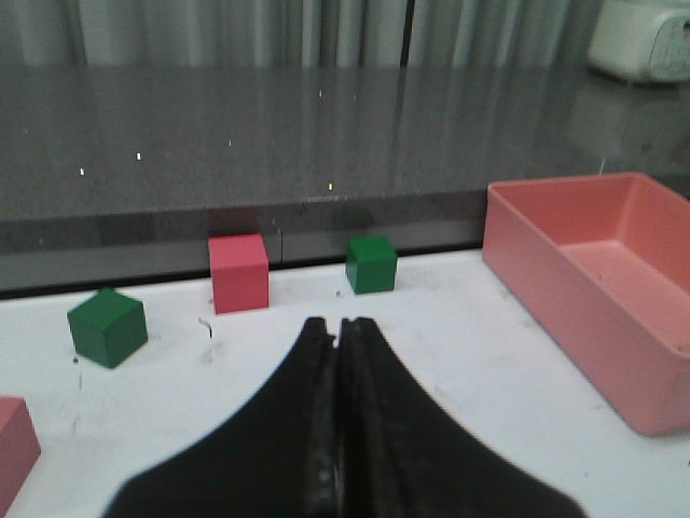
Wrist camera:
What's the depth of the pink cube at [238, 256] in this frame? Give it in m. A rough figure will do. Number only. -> 0.57
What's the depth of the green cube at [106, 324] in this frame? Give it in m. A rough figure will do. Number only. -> 0.48
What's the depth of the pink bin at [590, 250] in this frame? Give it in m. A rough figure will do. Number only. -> 0.75
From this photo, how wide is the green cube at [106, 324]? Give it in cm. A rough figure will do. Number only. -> 7
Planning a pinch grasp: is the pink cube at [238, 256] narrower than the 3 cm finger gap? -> No
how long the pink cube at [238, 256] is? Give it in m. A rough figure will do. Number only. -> 0.08
